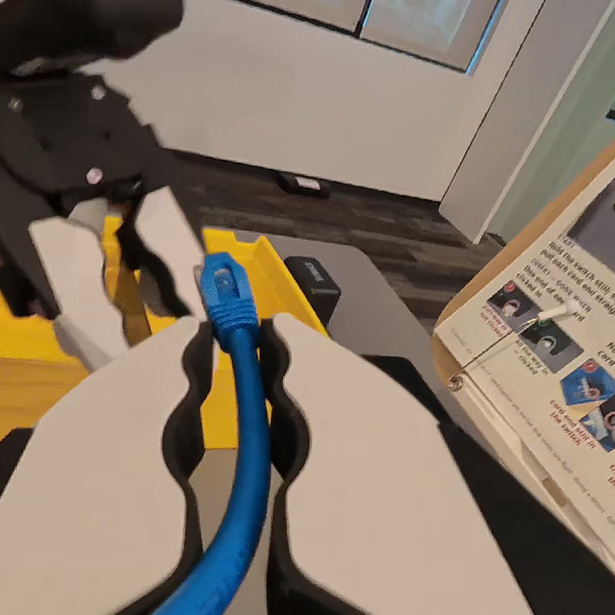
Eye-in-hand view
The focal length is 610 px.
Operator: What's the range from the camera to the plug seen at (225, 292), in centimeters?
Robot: Close to 14.6cm.
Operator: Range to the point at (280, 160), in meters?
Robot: Its depth is about 3.322m.
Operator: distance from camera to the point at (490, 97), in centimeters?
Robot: Estimated at 359.5cm.
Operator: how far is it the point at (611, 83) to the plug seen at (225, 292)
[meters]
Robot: About 3.734m, straight-line.
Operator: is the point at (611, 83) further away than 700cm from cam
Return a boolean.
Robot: False
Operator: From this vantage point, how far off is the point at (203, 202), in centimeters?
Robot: I'd say 275.4cm.
